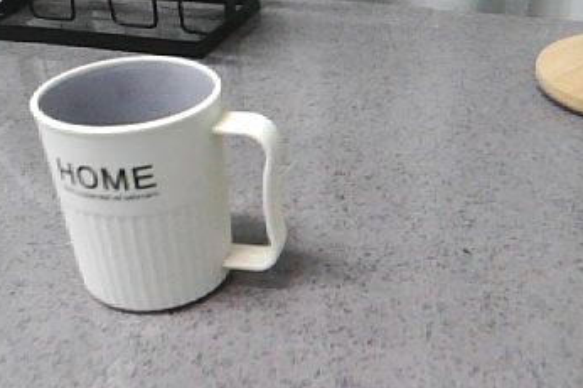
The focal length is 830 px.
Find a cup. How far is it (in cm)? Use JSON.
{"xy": [132, 129], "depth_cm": 32.9}
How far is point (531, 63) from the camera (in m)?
0.61
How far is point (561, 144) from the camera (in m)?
0.51
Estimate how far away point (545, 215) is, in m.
0.45
